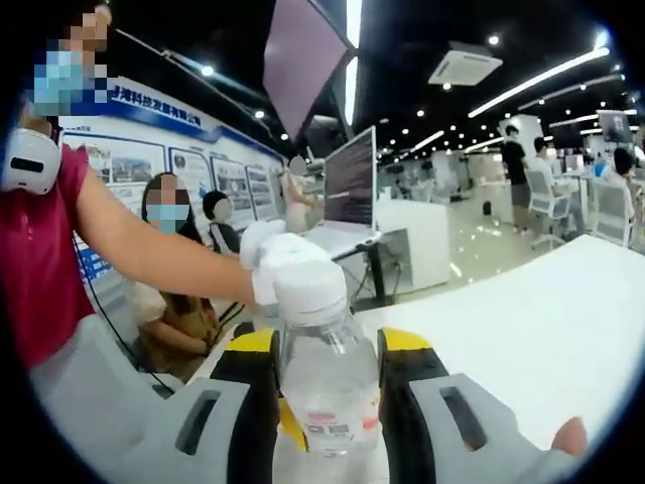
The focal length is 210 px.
camera range to the spot at (211, 81) (feet): 6.0
viewer distance to the spot at (417, 110) (feet): 12.3
extra camera distance the spot at (355, 68) compared to the spot at (351, 224) (feet): 4.9
the spot at (502, 194) camera depth (feet): 9.8
